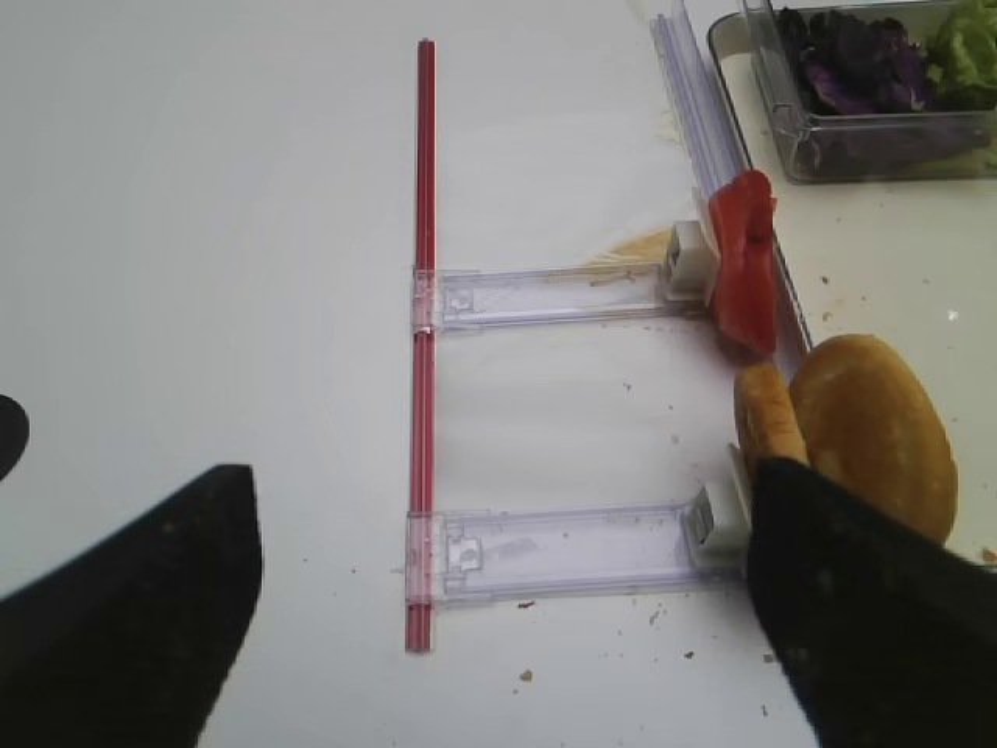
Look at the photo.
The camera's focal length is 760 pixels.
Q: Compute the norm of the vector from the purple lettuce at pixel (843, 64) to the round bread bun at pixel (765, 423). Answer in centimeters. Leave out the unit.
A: 29.6
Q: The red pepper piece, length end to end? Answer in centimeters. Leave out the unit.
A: 8.0
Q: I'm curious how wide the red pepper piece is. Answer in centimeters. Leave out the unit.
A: 2.2
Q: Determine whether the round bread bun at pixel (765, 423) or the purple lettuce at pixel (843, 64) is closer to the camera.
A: round bread bun
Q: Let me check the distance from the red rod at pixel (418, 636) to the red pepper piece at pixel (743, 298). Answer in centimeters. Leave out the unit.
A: 20.3
